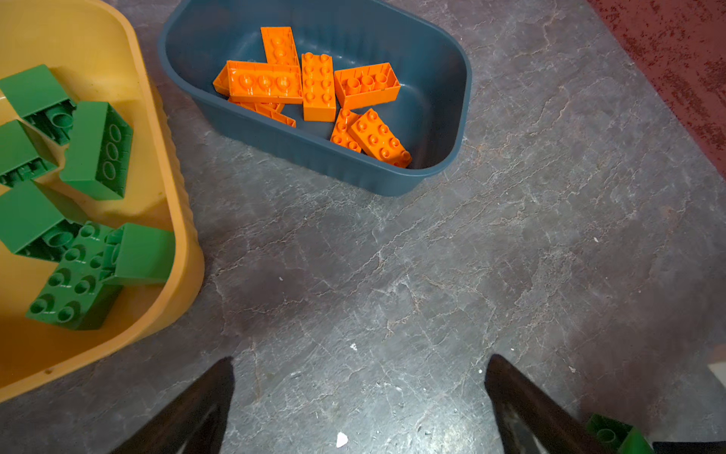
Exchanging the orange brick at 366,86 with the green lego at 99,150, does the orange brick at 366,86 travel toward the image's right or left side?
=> Left
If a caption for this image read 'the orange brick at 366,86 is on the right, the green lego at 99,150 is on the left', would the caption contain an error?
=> No
